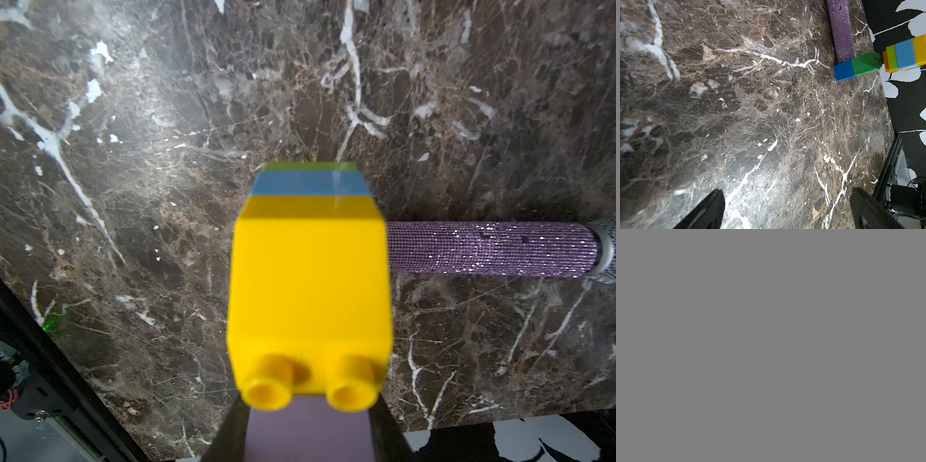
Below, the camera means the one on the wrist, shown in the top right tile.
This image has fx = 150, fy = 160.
Align with the glittery purple cylinder at column 839, row 20: left or right?
Right.
remaining TCP advance to the glittery purple cylinder at column 839, row 20 (centimeters)? Roughly is fine.
Roughly 30 cm.
Based on the hand-eye camera, up or down to aim at the glittery purple cylinder at column 839, row 20?
Up.
